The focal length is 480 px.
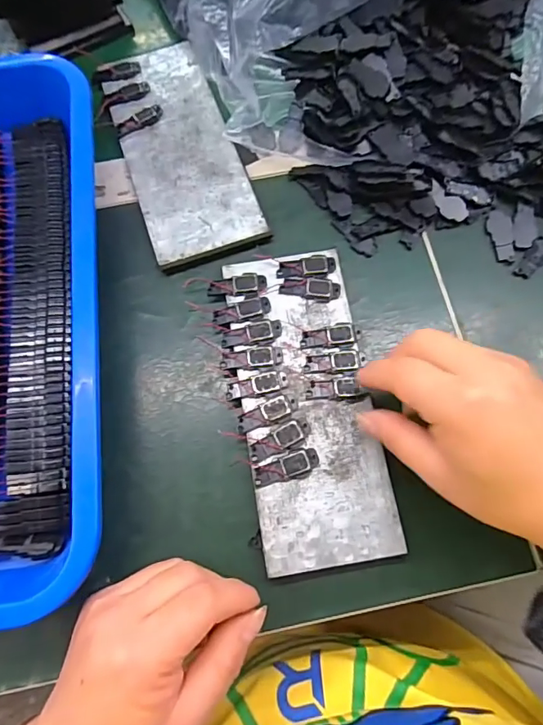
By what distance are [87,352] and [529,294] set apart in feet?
0.94

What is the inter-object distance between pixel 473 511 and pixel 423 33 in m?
0.36

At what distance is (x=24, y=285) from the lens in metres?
0.31

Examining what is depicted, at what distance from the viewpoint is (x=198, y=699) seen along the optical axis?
214 millimetres

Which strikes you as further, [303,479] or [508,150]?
[508,150]

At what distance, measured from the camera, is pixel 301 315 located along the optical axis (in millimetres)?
314

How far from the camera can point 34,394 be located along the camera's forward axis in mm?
289

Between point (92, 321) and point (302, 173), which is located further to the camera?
point (302, 173)

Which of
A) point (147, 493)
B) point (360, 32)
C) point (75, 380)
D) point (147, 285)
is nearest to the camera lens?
point (75, 380)

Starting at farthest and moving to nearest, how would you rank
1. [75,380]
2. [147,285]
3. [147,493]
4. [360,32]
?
[360,32] → [147,285] → [147,493] → [75,380]

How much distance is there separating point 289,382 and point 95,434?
4.60 inches

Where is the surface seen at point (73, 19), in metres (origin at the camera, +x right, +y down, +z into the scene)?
(-0.159, -0.274, 0.381)

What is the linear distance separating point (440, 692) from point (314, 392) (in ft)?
0.62

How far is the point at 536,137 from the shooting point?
0.36 meters

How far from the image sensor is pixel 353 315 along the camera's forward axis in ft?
1.05

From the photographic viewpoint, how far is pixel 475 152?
34.5cm

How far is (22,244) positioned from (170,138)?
0.439ft

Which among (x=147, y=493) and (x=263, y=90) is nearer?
(x=147, y=493)

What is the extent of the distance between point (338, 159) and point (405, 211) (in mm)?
63

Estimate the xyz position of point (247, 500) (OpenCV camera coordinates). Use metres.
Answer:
(-0.014, 0.083, 0.285)

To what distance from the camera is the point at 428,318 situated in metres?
0.32

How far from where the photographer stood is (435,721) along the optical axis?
224 millimetres

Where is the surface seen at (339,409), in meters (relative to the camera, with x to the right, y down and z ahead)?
(0.042, 0.029, 0.293)
